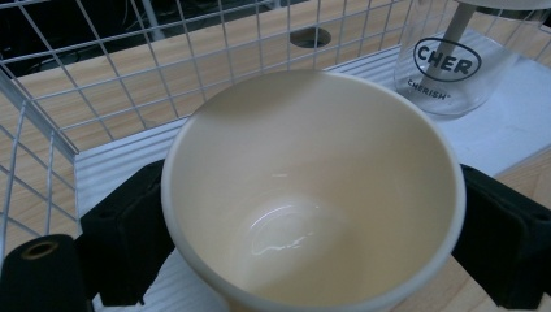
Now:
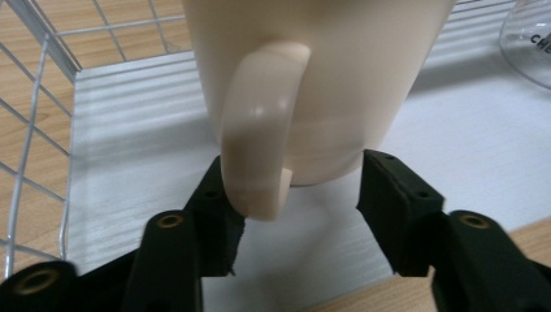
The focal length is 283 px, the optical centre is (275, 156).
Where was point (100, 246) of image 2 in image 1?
hidden
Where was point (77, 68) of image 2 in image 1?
[75, 151]
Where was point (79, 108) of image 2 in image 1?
[81, 183]
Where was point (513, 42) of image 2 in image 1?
[401, 85]
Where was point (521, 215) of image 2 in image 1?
hidden
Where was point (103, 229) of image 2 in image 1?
hidden
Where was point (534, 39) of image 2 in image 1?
[410, 83]
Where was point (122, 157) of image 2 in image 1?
hidden
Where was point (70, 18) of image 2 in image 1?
[64, 111]
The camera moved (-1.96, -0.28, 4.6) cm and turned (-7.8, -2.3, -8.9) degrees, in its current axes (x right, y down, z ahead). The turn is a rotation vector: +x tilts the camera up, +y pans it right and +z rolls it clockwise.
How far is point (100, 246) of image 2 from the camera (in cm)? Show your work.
Same point in image 1: hidden, so can't triangulate
Estimated depth ≈ 11.3 cm
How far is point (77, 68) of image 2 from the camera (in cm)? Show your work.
Same point in image 1: (75, 151)
Lens distortion: small
Without the rotation = (75, 151) rotated by (7.8, 2.3, 8.9) degrees = (94, 83)
Disparity in x = 94 − 77 = 17 px
Pixels from centre = 94 − 275 = -181 px
Depth = (focal length × move right − pixels from centre × move ahead) ÷ disparity = (283 × (-1.96) − (-181) × 4.6) ÷ 17 = (-554.68 − (-832.6)) ÷ 17 = 277.92 ÷ 17 = 16.3 cm
